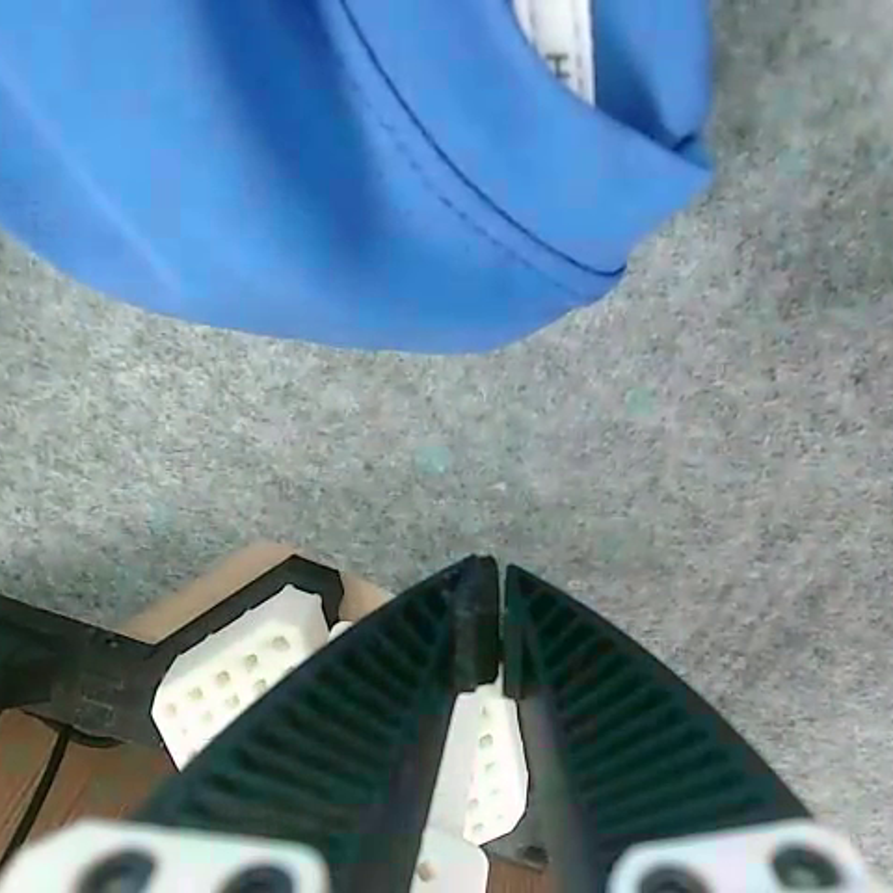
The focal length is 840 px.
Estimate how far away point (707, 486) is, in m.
0.206
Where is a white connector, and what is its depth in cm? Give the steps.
Pixel: (239, 670)
Endpoints: (159, 729), (314, 593)
Size in pixels = √((314 - 159)² + (729 - 593)²) = 206 px
Actual size ≈ 5.7 cm
Distance = focal length · actual size / size in pixels = 840 · 5.7 / 206 = 23.2 cm
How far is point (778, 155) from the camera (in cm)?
16.8
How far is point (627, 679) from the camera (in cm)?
10.5
